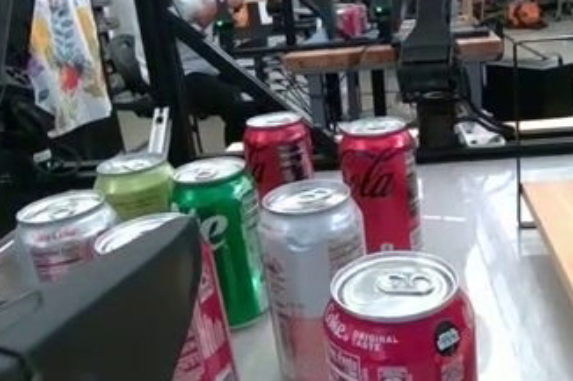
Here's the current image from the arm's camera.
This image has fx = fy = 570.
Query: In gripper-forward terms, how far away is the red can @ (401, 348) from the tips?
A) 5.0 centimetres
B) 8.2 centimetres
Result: B
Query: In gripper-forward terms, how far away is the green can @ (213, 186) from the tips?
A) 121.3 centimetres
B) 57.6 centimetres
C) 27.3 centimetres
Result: C
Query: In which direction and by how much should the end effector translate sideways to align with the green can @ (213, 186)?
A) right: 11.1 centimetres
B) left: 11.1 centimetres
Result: B
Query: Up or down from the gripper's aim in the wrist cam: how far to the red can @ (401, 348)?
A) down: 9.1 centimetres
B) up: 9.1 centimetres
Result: A
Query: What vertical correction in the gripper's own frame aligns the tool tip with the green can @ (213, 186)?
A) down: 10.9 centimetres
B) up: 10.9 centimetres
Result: A
